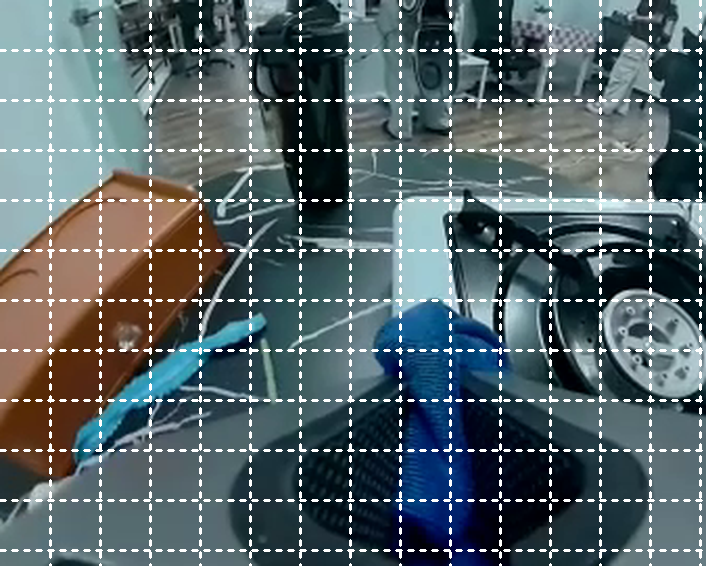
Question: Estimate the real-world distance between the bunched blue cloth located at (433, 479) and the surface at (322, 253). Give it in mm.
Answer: 234 millimetres

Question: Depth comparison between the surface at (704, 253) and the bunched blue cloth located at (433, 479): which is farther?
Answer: the surface at (704, 253)

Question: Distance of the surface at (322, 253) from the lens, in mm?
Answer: 309 millimetres

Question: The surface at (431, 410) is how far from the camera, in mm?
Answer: 103 millimetres

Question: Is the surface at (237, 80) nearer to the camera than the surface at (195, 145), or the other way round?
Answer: the surface at (195, 145)

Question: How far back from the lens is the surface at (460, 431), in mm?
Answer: 102 millimetres

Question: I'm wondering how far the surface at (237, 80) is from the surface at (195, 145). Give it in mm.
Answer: 1646 millimetres

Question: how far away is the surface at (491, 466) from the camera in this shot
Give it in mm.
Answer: 91 millimetres

